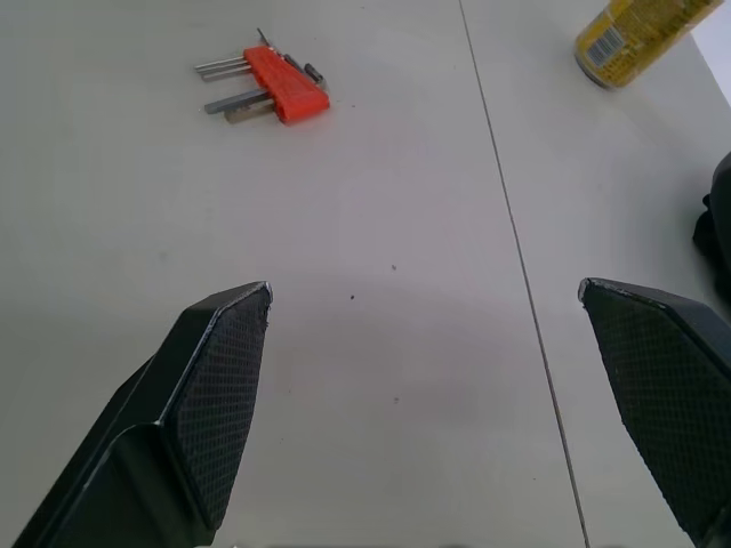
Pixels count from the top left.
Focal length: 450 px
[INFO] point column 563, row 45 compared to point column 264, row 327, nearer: point column 264, row 327
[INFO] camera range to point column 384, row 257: 22.0cm
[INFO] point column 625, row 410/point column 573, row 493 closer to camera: point column 625, row 410
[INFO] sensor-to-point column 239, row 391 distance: 8.1cm
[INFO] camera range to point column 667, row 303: 7.4cm
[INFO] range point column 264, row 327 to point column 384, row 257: 12.5cm
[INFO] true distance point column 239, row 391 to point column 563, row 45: 48.9cm
